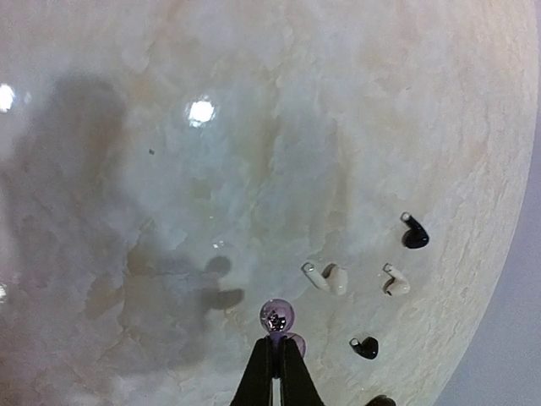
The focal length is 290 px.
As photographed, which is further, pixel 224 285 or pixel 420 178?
pixel 420 178

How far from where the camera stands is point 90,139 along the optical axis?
9.9cm

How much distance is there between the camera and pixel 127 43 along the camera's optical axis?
0.095 metres

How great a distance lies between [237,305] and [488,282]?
381 mm

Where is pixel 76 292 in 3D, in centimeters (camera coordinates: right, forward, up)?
(-9.3, 11.1, -4.3)

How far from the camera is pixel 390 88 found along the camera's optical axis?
15.5cm

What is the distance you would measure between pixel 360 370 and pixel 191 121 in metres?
0.250

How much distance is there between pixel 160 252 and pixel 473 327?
482 mm

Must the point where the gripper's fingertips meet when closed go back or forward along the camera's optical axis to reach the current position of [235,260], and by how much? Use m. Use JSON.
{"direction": "forward", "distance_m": 0.049}

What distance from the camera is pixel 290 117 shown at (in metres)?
0.134

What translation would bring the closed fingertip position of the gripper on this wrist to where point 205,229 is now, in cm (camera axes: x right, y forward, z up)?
(-3.2, 3.8, 4.0)

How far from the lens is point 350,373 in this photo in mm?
221

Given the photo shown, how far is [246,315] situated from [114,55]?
0.477 ft

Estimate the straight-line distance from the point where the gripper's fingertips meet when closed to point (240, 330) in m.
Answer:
0.069

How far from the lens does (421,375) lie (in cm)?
31.2

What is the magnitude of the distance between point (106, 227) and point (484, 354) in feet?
1.964

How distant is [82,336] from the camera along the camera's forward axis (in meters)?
0.116

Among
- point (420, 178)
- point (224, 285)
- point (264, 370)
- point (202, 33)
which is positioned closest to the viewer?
point (264, 370)

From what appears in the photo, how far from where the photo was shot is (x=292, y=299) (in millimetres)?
165

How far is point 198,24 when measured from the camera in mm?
104

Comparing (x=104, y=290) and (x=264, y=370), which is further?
(x=104, y=290)

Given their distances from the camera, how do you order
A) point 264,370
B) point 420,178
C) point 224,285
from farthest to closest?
point 420,178
point 224,285
point 264,370

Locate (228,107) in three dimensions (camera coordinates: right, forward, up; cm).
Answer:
(-1.9, 12.1, 4.1)

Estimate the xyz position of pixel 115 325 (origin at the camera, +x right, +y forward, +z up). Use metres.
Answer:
(-0.080, 0.123, -0.063)

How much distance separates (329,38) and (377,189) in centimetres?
9.3

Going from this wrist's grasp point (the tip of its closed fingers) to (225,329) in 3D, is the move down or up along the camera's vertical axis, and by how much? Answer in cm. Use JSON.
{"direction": "down", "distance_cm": 2.0}

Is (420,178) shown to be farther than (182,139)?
Yes
